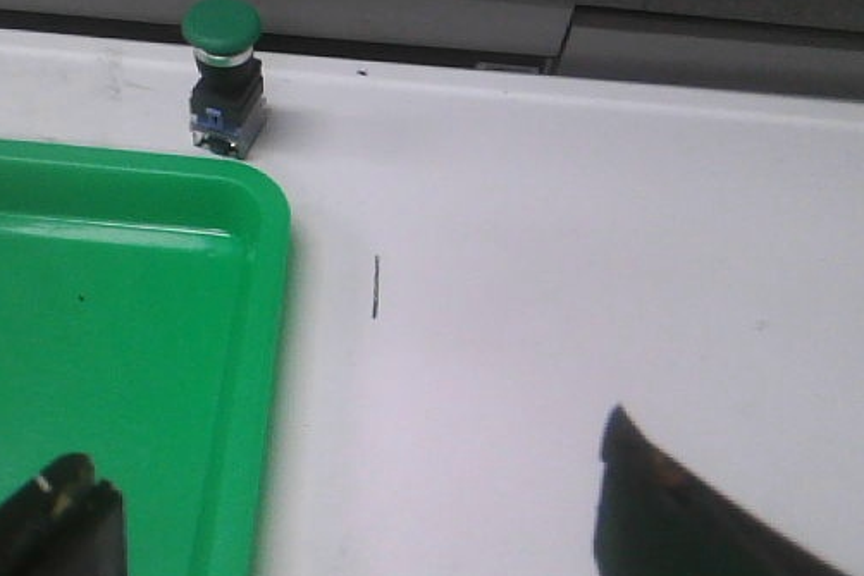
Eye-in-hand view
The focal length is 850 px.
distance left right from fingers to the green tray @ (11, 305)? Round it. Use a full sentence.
The TCP must translate sideways to align with the green tray @ (11, 305), by 6 in to the left.
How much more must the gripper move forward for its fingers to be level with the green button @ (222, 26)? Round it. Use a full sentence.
The along-axis distance from the fingertips to the green button @ (222, 26) works out to 13 in.
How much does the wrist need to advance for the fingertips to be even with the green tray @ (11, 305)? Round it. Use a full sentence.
For the fingertips to be even with the green tray @ (11, 305), the arm must advance 10 in.
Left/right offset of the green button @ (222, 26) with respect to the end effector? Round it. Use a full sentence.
The side offset from the fingertips to the green button @ (222, 26) works out to 2 in to the left.
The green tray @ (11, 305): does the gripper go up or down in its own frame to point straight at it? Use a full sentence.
To aim directly at the green tray @ (11, 305), the end effector must shift, in its own frame, down.
